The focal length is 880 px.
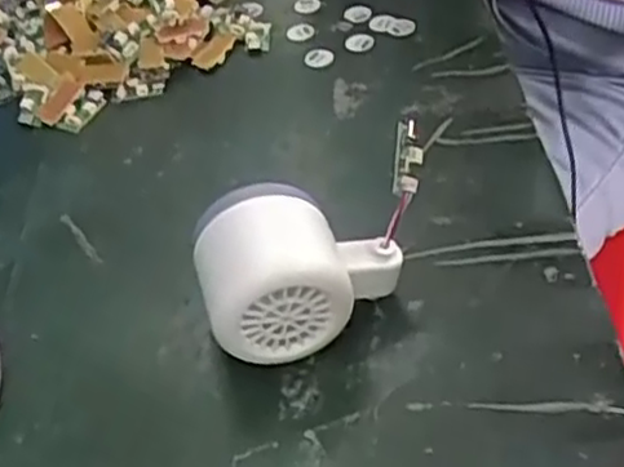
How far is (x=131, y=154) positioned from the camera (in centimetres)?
48.3

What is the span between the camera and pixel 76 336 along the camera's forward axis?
15.46 inches

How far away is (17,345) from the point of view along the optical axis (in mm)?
394

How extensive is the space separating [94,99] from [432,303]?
0.25 meters

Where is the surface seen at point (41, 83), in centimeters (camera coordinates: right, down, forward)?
(-16.1, -9.0, 52.4)

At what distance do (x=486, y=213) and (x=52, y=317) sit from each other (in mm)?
207

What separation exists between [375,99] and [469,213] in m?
0.10

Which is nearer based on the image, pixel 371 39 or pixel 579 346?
pixel 579 346

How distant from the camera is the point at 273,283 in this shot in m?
0.34

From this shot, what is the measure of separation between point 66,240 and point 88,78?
0.418ft

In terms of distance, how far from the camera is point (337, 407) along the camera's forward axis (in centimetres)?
35.4

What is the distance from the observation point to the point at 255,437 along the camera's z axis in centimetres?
34.5

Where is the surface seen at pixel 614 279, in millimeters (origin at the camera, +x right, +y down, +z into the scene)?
(425, 65, 1235)

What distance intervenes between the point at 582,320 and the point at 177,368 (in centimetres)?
17.1

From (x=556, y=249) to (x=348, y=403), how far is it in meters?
0.12

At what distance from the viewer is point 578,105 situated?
0.71 m

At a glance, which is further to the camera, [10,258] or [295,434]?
[10,258]

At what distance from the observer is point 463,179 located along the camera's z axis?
434 millimetres

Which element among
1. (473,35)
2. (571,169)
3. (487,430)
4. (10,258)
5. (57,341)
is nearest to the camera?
(487,430)

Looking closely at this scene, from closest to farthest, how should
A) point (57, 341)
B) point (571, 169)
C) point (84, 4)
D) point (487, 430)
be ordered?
point (487, 430) < point (57, 341) < point (84, 4) < point (571, 169)

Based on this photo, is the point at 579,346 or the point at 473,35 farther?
the point at 473,35

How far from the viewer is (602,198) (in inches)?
27.97

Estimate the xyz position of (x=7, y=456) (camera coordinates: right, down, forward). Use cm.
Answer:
(-12.3, 9.0, 35.4)
